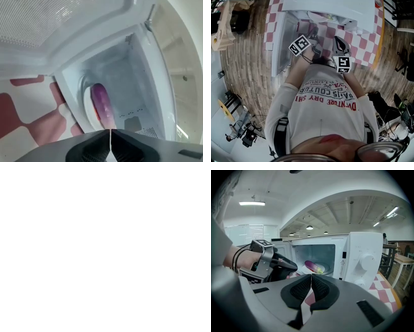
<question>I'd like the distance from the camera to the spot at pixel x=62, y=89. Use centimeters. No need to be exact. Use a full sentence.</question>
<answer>The range from the camera to the spot at pixel x=62, y=89 is 18 centimetres.</answer>
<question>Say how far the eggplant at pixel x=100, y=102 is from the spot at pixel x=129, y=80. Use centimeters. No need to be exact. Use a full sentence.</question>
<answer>The estimated distance from the spot at pixel x=129, y=80 to the eggplant at pixel x=100, y=102 is 24 centimetres.</answer>
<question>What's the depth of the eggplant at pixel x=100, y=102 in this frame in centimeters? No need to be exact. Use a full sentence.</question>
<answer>Along the camera's viewing axis, the eggplant at pixel x=100, y=102 is 20 centimetres out.</answer>
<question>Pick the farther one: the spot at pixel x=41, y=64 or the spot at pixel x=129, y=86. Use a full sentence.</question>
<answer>Comparing the spot at pixel x=41, y=64 with the spot at pixel x=129, y=86, the object at greater depth is the spot at pixel x=129, y=86.</answer>
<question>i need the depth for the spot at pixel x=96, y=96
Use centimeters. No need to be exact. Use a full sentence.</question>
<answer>The camera depth at the spot at pixel x=96, y=96 is 20 centimetres.</answer>
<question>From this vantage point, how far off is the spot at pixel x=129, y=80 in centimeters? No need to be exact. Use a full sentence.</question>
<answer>The spot at pixel x=129, y=80 is at a depth of 37 centimetres.</answer>
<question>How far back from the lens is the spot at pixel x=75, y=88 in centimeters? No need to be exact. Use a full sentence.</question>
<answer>The camera depth at the spot at pixel x=75, y=88 is 19 centimetres.</answer>
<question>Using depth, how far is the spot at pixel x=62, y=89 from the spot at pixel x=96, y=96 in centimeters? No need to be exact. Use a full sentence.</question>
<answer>The Euclidean distance from the spot at pixel x=62, y=89 to the spot at pixel x=96, y=96 measures 9 centimetres.</answer>
